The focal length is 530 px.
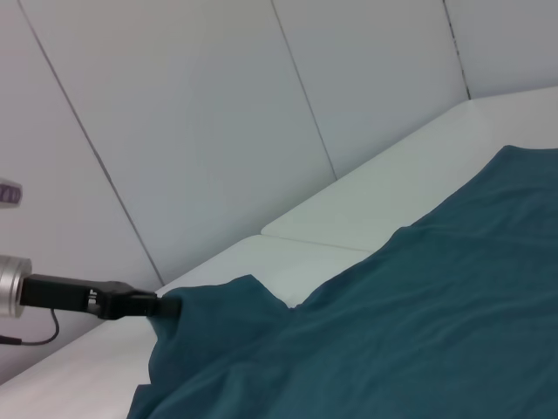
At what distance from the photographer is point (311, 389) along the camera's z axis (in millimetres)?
434

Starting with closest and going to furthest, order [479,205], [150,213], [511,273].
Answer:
[511,273]
[479,205]
[150,213]

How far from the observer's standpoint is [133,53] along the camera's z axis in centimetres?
81.4

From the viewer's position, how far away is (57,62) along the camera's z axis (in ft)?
2.491

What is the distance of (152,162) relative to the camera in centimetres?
84.5

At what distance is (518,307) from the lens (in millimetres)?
436

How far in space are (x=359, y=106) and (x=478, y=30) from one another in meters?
0.290

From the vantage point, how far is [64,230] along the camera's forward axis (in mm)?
786

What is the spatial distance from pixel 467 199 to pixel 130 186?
500mm

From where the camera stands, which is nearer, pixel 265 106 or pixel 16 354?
pixel 16 354

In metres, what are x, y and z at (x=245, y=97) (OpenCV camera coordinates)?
(-0.067, -0.199, 0.919)

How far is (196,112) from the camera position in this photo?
875 mm

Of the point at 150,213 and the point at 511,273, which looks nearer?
the point at 511,273

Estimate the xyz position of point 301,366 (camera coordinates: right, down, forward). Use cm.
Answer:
(1.5, 13.6, 46.8)

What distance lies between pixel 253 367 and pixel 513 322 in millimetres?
228

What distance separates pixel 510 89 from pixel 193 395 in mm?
917

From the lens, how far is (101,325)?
780mm

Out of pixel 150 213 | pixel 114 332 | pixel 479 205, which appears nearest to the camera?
pixel 479 205

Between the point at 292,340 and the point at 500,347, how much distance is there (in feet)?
0.623

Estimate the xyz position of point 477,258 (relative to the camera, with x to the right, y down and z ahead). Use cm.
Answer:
(19.3, 4.7, 52.9)

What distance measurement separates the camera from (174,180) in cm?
86.7

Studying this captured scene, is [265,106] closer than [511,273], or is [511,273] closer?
[511,273]

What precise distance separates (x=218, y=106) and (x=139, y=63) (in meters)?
0.144
